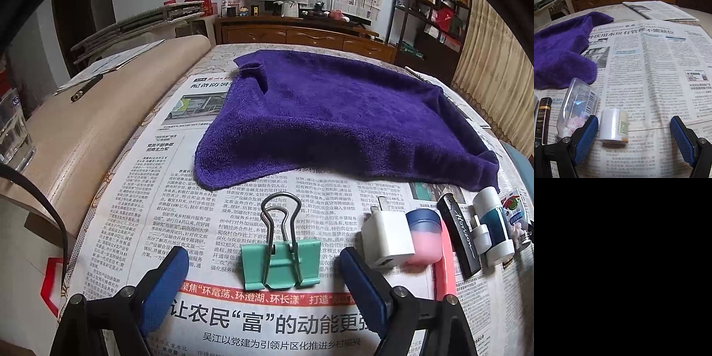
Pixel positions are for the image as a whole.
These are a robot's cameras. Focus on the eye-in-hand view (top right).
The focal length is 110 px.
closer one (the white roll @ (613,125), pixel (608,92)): The white roll @ (613,125)
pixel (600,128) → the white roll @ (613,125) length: 0.014 meters
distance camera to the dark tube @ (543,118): 0.130 meters
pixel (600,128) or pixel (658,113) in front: Pixel (600,128)
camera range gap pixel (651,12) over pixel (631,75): 0.138 meters
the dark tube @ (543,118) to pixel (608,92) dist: 0.104 meters
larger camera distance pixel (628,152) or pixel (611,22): Pixel (611,22)
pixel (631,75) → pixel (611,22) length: 0.217 meters
